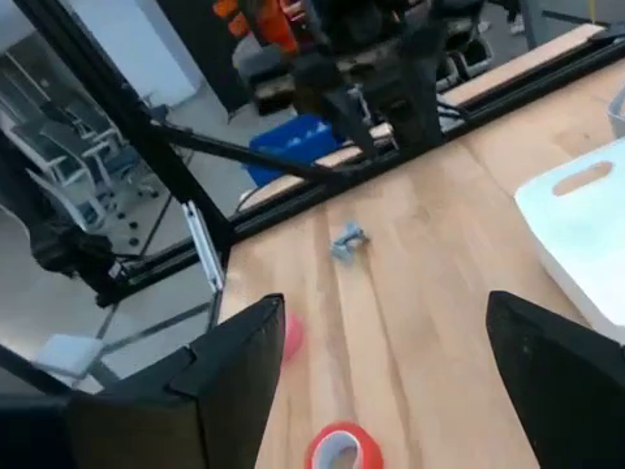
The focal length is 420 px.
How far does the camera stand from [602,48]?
61.5 cm

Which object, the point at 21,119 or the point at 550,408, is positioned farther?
the point at 21,119

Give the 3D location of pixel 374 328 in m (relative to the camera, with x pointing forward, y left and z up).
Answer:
(0.448, -0.067, -0.101)

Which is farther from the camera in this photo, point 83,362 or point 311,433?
point 83,362

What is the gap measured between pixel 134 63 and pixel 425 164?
4911 millimetres

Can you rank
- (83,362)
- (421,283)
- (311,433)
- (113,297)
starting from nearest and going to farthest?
(311,433) → (421,283) → (113,297) → (83,362)

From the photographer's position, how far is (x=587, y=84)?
0.596 meters

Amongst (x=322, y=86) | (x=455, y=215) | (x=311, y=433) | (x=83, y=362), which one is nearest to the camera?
(x=322, y=86)

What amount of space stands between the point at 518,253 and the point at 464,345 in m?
0.123

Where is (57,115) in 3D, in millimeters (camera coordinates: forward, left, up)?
(3845, 2219, 1042)

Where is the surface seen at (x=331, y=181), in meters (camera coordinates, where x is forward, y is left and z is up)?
(0.701, -0.033, 0.087)

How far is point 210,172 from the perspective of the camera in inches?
137.99

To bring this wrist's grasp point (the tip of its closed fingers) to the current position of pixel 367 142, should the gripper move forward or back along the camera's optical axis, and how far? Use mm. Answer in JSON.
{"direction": "forward", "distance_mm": 185}

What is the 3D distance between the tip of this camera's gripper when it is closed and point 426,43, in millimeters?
248

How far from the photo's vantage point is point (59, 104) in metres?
4.043

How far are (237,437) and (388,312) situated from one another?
0.397 meters

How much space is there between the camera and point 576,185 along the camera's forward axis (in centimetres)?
39.1

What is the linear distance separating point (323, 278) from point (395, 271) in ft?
0.336

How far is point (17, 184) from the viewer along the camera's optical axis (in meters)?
0.667

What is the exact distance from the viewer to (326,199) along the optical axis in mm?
715

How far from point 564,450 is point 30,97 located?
505.7 centimetres

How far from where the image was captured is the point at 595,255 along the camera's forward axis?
1.224 feet

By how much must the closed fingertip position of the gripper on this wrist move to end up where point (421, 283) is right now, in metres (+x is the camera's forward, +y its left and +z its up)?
(0.355, -0.103, -0.035)

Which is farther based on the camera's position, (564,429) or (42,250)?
(42,250)

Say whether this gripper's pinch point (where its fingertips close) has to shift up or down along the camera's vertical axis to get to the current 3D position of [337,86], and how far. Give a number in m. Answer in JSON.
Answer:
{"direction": "up", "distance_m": 0.122}

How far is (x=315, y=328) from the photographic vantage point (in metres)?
0.493

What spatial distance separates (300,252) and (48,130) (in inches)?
150.93
